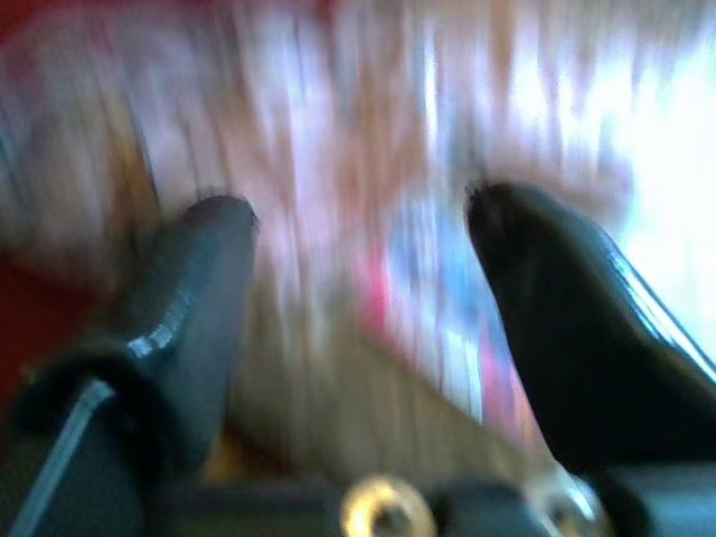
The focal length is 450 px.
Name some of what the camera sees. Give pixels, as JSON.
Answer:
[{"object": "magazine", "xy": [431, 292]}]

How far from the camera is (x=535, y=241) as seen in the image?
0.075 meters

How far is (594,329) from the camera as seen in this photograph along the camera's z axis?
6.2cm

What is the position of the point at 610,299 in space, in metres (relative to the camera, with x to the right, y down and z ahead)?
(0.034, 0.005, 0.061)

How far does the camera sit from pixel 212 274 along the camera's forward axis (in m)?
0.068

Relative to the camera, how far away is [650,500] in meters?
0.053

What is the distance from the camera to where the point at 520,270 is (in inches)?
3.14

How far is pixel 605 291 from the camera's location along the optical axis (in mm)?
61

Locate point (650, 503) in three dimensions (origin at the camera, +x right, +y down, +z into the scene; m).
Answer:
(0.034, 0.028, 0.052)

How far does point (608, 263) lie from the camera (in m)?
0.064

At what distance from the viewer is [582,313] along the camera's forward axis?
0.064 meters
